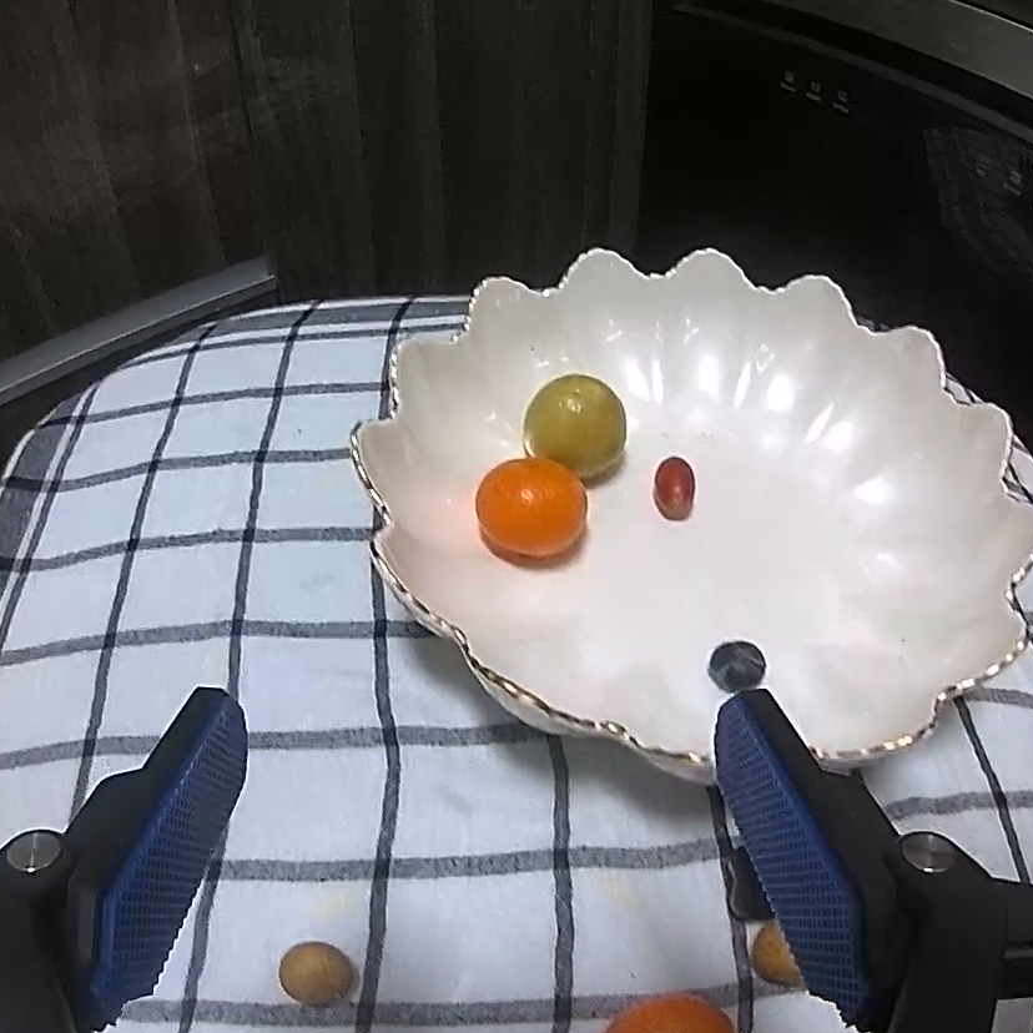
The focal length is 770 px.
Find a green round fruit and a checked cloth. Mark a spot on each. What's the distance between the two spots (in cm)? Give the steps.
Green round fruit: pixel (575, 419), depth ≈ 33.6 cm
Checked cloth: pixel (505, 881), depth ≈ 24.0 cm
Gap in the image plane ≈ 16.9 cm
Depth gap = 33.6 - 24.0 = 9.6 cm
Distance = √(gap in the image plane² + depth gap²) = √(16.9² + 9.6²) = 19.4 cm
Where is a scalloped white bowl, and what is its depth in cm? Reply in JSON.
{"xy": [860, 537], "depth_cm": 33.0}
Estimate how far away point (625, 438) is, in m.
0.351
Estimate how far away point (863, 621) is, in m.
0.295
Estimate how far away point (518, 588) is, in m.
0.317
